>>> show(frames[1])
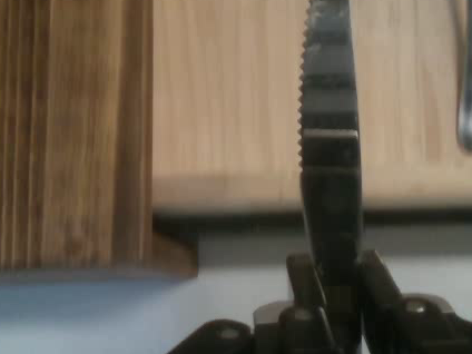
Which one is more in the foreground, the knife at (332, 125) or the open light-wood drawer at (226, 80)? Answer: The knife.
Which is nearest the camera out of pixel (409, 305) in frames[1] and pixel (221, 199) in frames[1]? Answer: Pixel (409, 305) in frames[1].
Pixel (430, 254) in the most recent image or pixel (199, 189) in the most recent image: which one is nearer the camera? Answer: Pixel (199, 189) in the most recent image.
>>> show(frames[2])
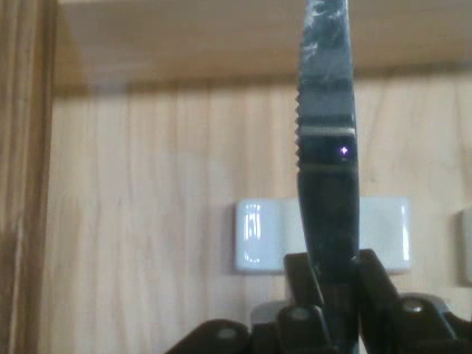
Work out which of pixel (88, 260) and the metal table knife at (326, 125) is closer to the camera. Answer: The metal table knife at (326, 125).
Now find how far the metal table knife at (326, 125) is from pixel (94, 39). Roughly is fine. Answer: Approximately 148 mm.
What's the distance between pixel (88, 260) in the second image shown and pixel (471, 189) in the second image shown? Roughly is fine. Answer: Approximately 175 mm.
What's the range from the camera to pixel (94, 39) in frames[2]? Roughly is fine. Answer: Approximately 279 mm.
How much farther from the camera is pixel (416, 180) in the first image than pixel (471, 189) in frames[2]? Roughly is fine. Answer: 50 mm.
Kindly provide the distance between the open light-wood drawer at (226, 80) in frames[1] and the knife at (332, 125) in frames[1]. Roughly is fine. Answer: Approximately 282 mm.
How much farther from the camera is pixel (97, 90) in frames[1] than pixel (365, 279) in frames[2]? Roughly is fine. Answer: 159 mm.
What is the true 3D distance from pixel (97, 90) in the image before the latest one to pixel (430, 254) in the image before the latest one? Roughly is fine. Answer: Approximately 234 mm.
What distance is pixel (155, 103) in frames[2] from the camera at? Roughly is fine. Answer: Approximately 325 mm.
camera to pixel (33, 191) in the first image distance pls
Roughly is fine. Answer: Approximately 314 mm.
